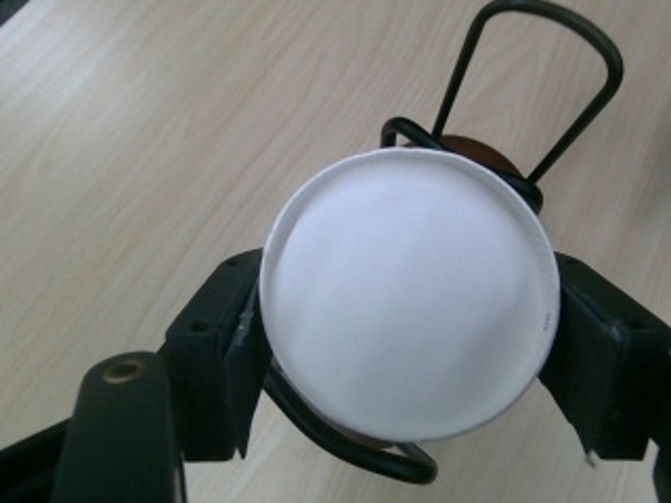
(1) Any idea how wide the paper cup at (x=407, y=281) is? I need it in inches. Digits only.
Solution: 2.1
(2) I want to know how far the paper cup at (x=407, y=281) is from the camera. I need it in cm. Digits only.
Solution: 8.1
